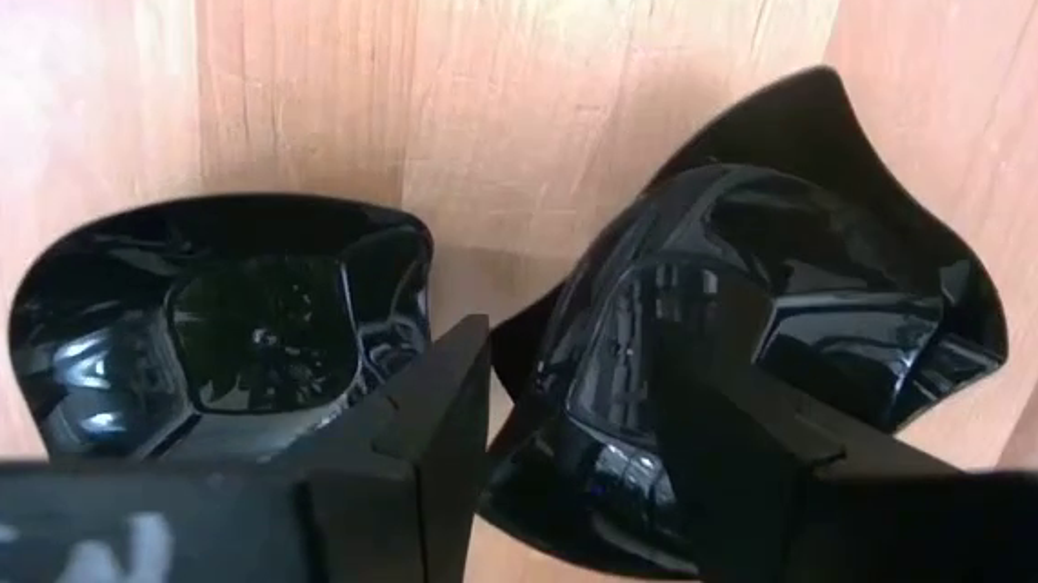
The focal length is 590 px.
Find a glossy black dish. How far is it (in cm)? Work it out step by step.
Pixel: (193, 295)
Edge pixels: (11, 324), (428, 329)
Span in pixels = √((428 - 11)² + (329 - 324)²) = 417 px
Physical span ≈ 8.7 cm
Distance from the camera = focal length · physical span / span in pixels = 590 · 8.7 / 417 = 12.3 cm
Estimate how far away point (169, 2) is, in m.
0.126
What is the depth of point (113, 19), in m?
0.126
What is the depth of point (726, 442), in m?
0.077
